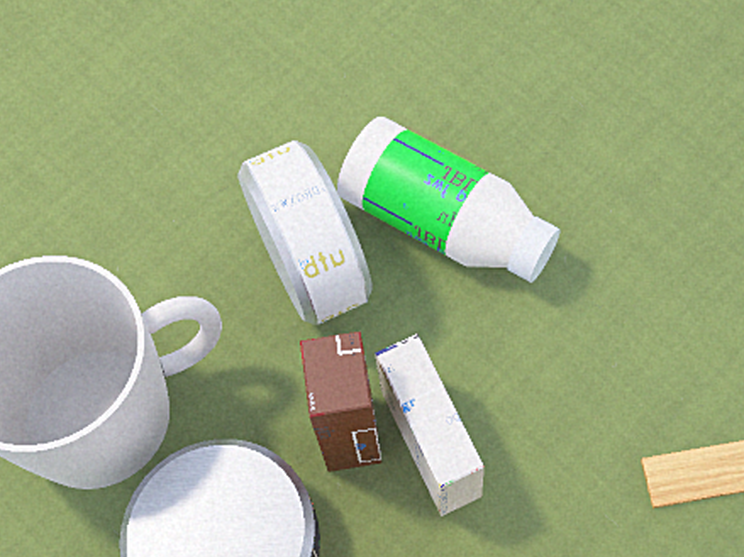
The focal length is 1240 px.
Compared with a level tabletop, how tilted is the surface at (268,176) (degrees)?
20 deg.

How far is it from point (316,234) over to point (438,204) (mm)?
73 mm.

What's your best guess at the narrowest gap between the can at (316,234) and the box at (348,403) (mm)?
28 mm.

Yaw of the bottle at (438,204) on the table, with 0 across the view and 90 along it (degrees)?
33 deg.

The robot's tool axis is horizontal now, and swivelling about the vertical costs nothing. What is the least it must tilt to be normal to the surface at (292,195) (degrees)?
89 deg.

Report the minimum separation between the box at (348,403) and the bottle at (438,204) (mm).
76 mm.

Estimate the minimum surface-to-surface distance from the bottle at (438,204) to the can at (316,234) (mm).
8 mm.

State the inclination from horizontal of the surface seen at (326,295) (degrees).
72 deg.

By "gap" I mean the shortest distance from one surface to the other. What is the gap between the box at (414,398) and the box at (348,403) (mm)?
5 mm.

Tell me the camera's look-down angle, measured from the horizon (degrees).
66 deg.

